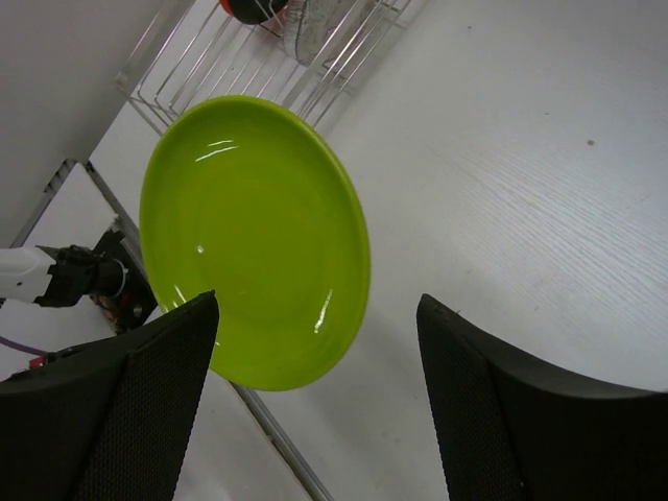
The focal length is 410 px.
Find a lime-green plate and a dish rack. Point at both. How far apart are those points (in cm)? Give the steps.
Lime-green plate: at (252, 216), depth: about 22.1 cm
Dish rack: at (223, 56), depth: about 68.5 cm
Offset in the image plane: about 34.6 cm
Depth offset = 68.5 - 22.1 = 46.4 cm
Distance = sqrt(offset in the image plane^2 + depth offset^2) = sqrt(34.6^2 + 46.4^2) = 57.9 cm
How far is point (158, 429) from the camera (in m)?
0.098
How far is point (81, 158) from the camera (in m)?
0.848
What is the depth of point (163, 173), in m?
0.225
